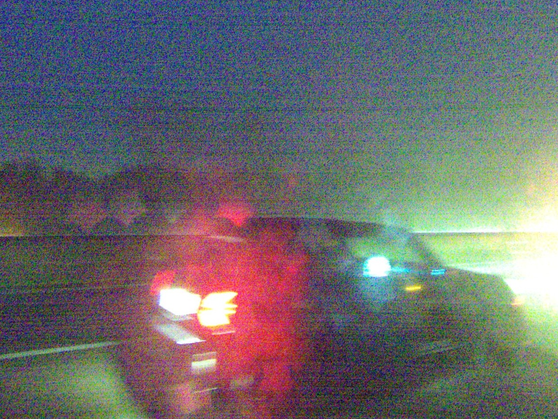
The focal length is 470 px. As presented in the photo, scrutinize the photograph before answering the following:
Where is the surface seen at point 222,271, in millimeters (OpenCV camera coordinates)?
(-511, 534, 4193)

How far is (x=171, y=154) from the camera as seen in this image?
40.5 metres

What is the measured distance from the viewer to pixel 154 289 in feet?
9.73

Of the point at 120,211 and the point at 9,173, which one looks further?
the point at 9,173

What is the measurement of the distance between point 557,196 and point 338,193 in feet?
114

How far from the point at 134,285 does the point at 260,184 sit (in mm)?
42224

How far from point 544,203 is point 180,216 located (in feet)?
51.3

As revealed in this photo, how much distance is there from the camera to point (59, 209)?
319 cm

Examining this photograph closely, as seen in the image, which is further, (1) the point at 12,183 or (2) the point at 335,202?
(2) the point at 335,202

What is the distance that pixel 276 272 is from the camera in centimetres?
342

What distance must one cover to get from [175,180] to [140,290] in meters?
38.8

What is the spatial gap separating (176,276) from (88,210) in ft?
2.49

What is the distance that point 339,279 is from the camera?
146 inches

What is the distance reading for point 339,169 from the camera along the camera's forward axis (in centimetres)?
4999

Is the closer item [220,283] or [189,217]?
[189,217]

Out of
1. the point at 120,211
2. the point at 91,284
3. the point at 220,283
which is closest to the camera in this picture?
the point at 91,284

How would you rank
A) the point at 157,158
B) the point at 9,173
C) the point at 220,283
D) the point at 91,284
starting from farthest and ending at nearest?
the point at 157,158 > the point at 9,173 > the point at 220,283 > the point at 91,284

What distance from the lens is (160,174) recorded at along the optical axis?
136 ft

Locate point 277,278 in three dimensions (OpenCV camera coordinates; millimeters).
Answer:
(-12, 502, 3541)

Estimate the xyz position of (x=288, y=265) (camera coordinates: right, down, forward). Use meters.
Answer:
(0.07, 0.41, 3.53)

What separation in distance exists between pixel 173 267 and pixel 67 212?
2.68ft

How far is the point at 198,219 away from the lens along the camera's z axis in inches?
135

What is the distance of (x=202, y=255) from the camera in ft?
13.1
